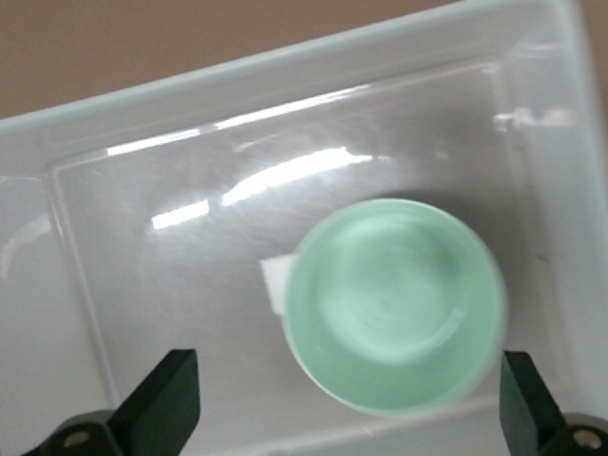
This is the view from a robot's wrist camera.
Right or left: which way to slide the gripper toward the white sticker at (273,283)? I'd say left.
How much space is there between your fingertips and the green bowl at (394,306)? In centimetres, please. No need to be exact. My estimate: 18 cm.
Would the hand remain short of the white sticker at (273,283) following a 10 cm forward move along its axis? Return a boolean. true
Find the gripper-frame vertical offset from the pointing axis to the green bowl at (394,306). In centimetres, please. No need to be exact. It's 3 cm down.
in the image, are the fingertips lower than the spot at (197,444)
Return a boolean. False.
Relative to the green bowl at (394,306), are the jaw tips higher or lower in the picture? In the picture, the jaw tips appear lower than the green bowl at (394,306).
